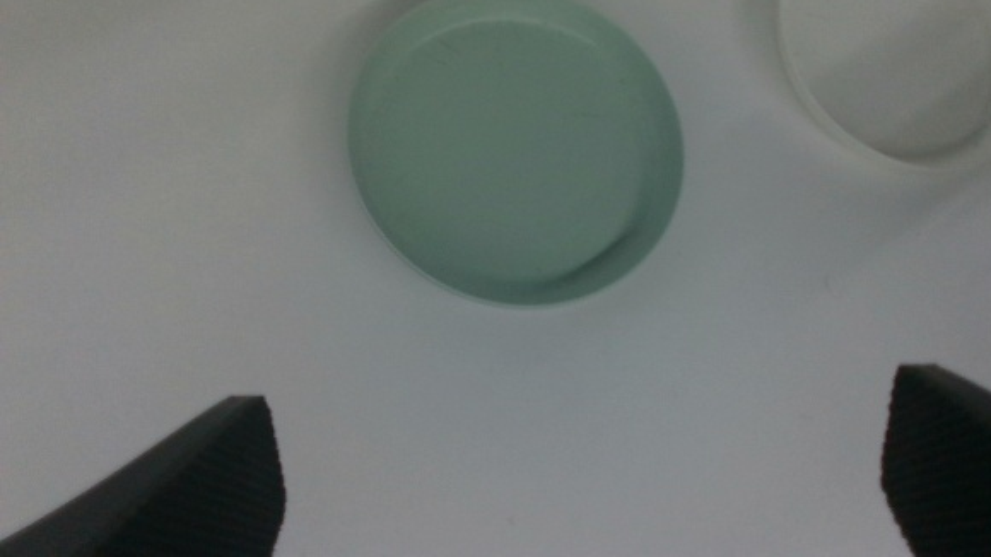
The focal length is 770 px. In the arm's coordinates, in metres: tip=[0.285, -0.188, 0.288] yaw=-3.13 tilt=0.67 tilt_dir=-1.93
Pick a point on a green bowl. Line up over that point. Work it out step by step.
Green bowl: at (515, 144)
Where the gripper would land: (409, 455)
Error right in the picture: about 0.058 m
Error up in the picture: about 0.170 m
Picture right, in the arm's axes = (cos(yaw), sin(yaw)) = (cos(-3.13), sin(-3.13)) = (-1.000, -0.012)
Picture up, in the arm's axes = (-sin(yaw), cos(yaw)) = (0.012, -1.000)
Move = error right * picture right + error up * picture up = 0.058 * (-1.000, -0.012) + 0.170 * (0.012, -1.000) = (-0.056, -0.171) m
Target = tip + move = (0.285, -0.188) + (-0.056, -0.171) = (0.229, -0.359) m
Length of the move = sqrt((-0.056)^2 + (-0.171)^2) = 0.180 m
Lined up to begin with (within 0.02 m)? 0.180 >= 0.02, so no
